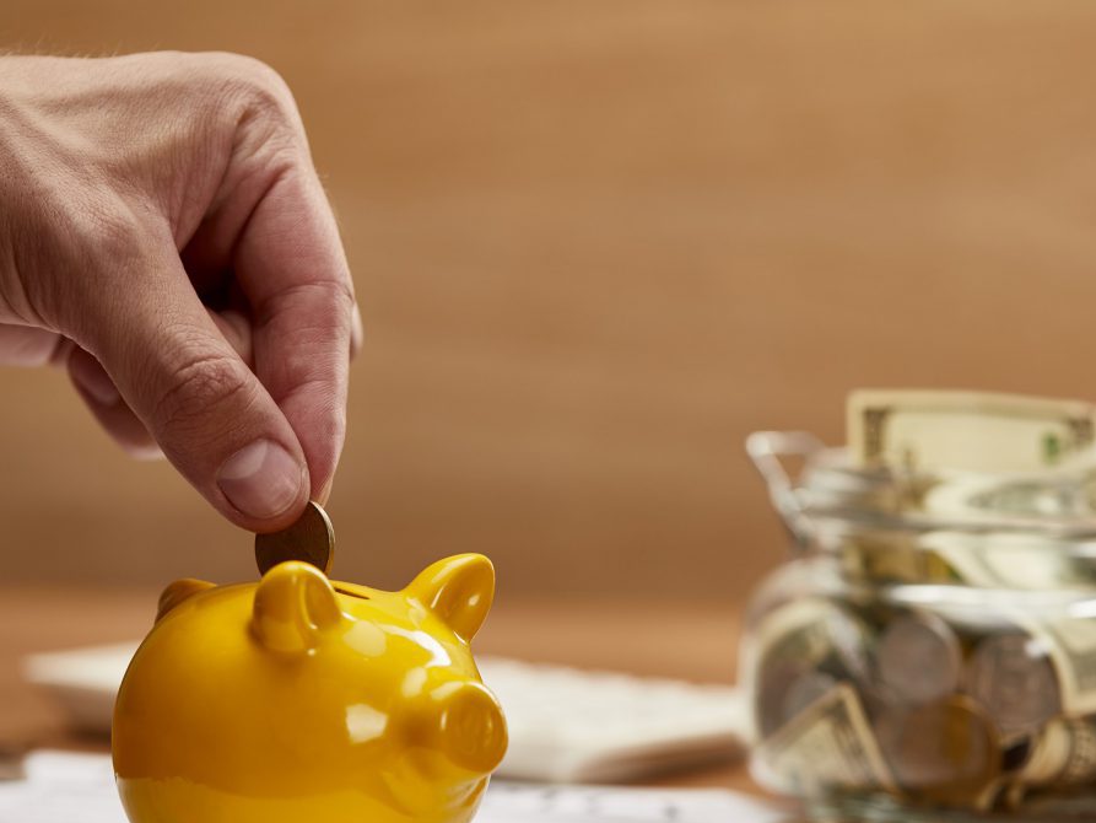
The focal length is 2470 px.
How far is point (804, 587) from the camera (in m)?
0.573
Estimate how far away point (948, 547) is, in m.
0.553
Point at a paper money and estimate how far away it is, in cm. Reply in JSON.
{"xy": [976, 432], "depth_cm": 57.1}
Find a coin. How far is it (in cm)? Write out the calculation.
Location: (804, 660)
Edge pixels: (756, 719), (845, 613)
Span in the image = √((845 − 756)² + (719 − 613)²) = 138 px
Actual span ≈ 3.1 cm
Depth = focal length × actual span ÷ span in the image = 2470 × 3.1 ÷ 138 = 55.5 cm
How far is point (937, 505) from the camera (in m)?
0.556
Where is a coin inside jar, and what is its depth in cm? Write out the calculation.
Location: (945, 751)
Edge pixels: (886, 731), (999, 769)
Span in the image = √((999 − 886)² + (769 − 731)²) = 119 px
Actual span ≈ 2.6 cm
Depth = focal length × actual span ÷ span in the image = 2470 × 2.6 ÷ 119 = 54.0 cm
